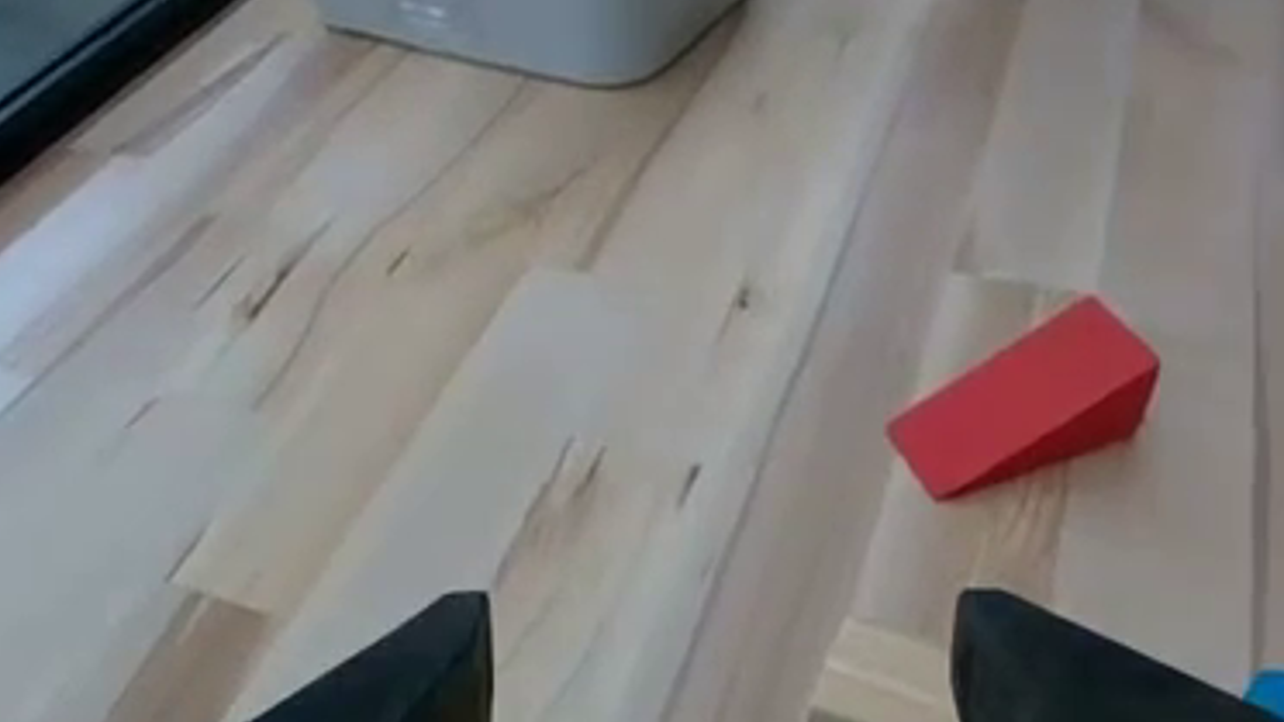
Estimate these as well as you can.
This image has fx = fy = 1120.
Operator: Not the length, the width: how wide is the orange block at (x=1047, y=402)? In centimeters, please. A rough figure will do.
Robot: 3 centimeters
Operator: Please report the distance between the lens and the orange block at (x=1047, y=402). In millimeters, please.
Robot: 285 millimeters
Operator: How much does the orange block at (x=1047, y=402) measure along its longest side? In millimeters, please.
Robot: 66 millimeters
